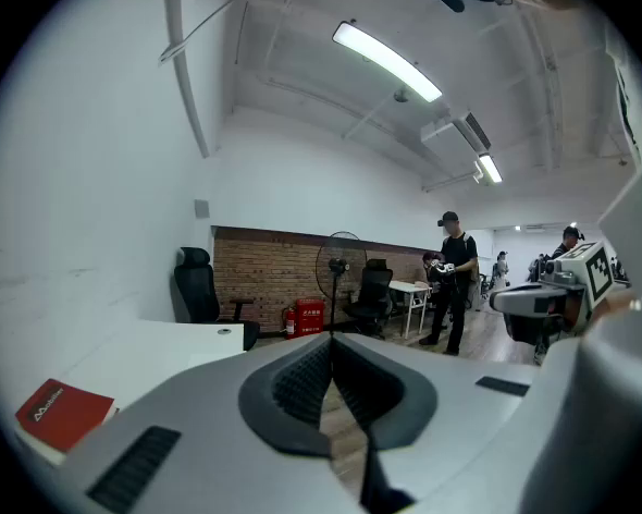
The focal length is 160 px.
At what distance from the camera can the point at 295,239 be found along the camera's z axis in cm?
213.2

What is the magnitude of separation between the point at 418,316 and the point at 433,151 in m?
2.905

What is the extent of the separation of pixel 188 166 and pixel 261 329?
6.329ft

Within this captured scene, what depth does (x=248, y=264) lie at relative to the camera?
1904mm

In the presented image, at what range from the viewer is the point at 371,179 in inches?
96.76

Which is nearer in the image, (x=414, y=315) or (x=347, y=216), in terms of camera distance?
(x=347, y=216)

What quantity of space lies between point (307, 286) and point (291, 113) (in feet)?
7.904

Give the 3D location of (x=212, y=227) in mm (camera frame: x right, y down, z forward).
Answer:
(-1206, -329, 1641)

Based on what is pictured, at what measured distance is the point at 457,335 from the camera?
1.392 meters

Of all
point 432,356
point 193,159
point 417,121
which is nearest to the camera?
point 432,356

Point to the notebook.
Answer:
(65, 414)

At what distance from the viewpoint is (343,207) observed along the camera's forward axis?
2237mm

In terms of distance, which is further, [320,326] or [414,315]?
[414,315]

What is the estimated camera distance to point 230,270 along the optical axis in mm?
1813

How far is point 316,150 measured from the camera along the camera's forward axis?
6.744ft

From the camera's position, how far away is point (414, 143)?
2233 millimetres

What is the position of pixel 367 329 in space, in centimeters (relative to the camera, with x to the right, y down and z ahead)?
(67.9, 107.8, 227.3)

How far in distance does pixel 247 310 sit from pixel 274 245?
2.890ft
